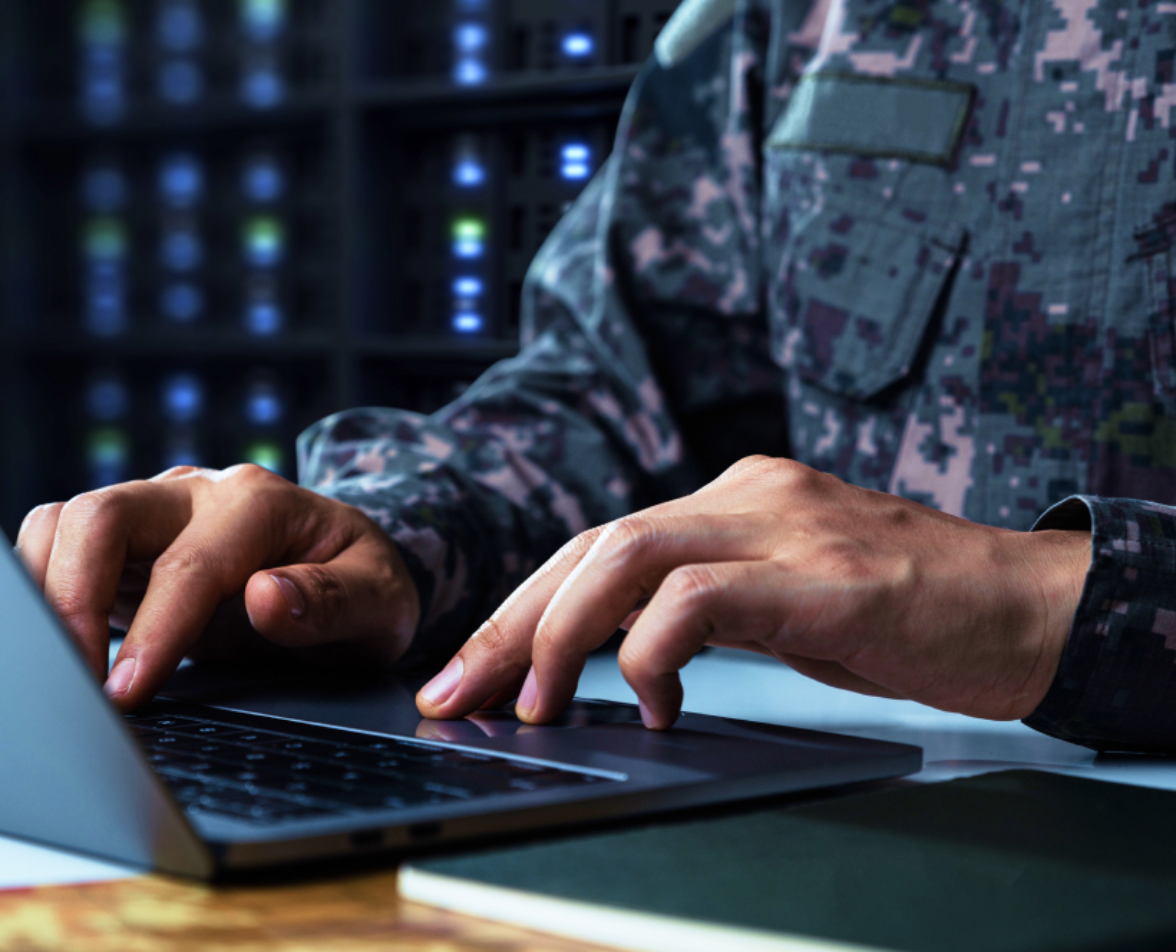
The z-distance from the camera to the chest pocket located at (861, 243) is 754 mm.
